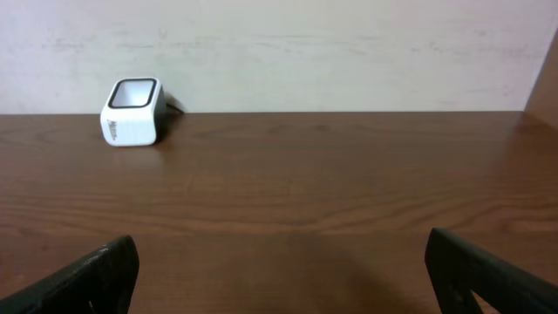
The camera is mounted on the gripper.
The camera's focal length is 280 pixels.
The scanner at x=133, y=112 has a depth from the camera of 46.1 centimetres.
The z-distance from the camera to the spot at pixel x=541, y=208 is 34.9 centimetres.
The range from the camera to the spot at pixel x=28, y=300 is 6.0 centimetres.
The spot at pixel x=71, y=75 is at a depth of 56.6 centimetres.
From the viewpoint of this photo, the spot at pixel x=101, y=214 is 34.7 centimetres away.
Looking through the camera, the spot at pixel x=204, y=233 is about 32.1 centimetres away.
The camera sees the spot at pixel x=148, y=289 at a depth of 26.2 centimetres.
